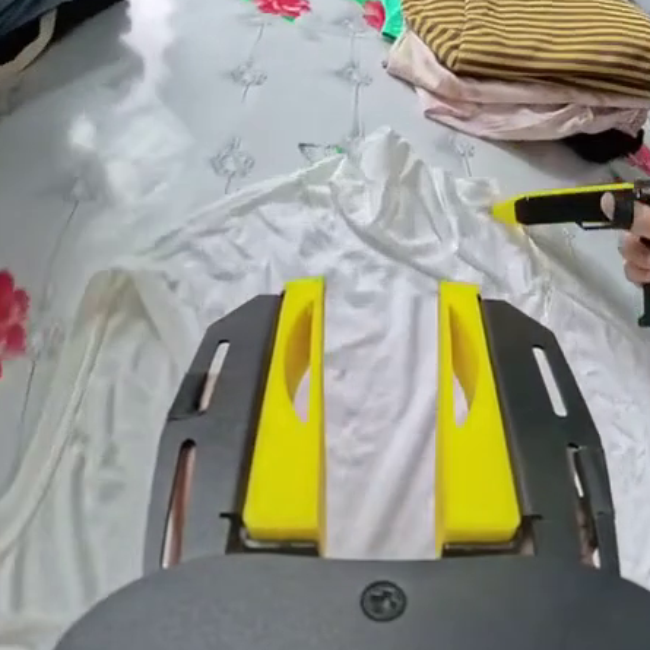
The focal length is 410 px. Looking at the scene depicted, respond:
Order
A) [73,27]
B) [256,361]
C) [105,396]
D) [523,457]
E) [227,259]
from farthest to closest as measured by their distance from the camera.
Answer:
[73,27], [227,259], [105,396], [256,361], [523,457]

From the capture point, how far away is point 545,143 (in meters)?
0.400

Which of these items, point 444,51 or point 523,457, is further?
point 444,51

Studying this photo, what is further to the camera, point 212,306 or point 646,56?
point 646,56

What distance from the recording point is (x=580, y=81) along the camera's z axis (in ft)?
1.078

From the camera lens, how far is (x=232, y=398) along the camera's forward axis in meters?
0.087

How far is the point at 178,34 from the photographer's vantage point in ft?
1.107

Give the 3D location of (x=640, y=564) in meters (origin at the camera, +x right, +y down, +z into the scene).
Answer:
(0.231, 0.195, 0.226)

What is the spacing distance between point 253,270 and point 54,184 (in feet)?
0.538

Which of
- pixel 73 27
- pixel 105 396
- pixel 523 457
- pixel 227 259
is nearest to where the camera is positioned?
pixel 523 457

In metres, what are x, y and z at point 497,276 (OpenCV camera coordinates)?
(0.133, -0.036, 0.298)

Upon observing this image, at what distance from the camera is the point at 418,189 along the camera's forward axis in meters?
0.319

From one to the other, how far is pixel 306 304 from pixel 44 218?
24.1cm

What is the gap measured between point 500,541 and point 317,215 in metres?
0.249

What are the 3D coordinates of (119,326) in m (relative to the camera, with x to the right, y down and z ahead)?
(-0.121, 0.003, 0.228)

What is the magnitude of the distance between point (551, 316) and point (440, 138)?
0.197 m

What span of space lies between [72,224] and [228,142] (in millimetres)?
131

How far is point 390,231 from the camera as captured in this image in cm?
28.7

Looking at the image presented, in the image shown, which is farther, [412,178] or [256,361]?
[412,178]

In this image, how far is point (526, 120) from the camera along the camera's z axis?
35.2 cm

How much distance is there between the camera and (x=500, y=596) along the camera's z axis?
4.7 centimetres

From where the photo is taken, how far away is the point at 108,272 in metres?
0.225
